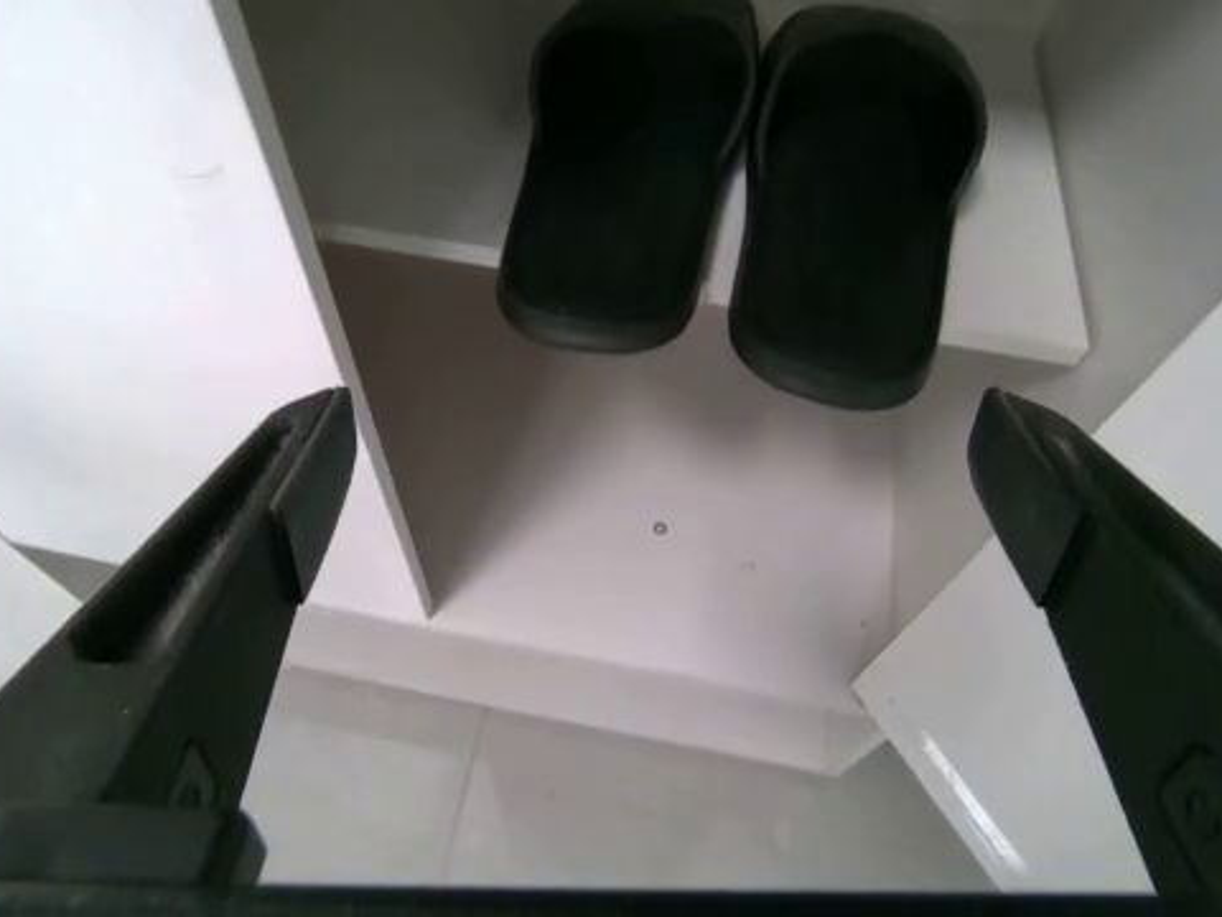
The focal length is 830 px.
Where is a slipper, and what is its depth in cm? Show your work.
Pixel: (647, 62)
Edge pixels: (531, 154), (725, 185)
Size in pixels = sqrt((725 - 531)**2 + (185 - 154)**2) = 196 px
Real size ~ 8.5 cm
Depth = focal length * real size / size in pixels = 830 * 8.5 / 196 = 36.0 cm
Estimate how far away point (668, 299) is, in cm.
33.8
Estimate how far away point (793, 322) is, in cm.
33.1
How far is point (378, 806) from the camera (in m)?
0.59
